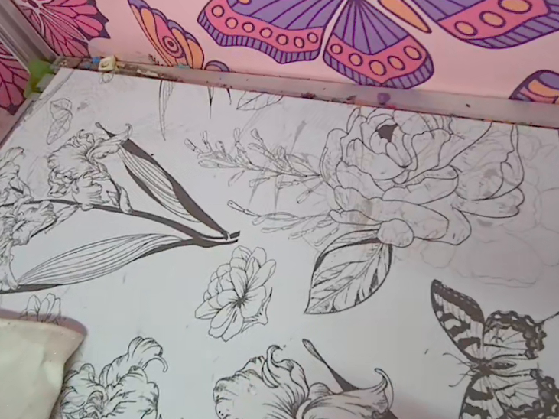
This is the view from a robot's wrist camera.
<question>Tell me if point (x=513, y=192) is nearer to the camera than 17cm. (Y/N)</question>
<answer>N</answer>
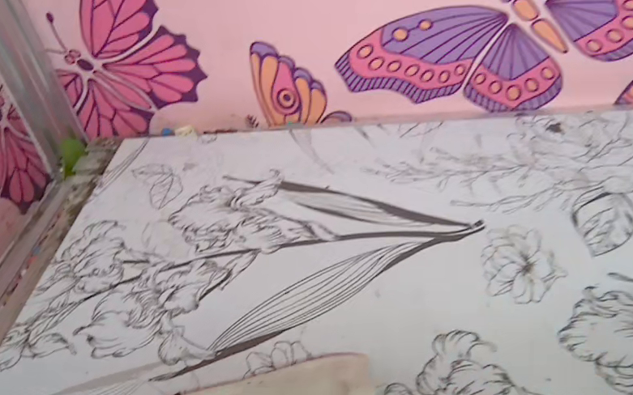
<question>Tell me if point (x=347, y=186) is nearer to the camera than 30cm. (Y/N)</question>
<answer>N</answer>
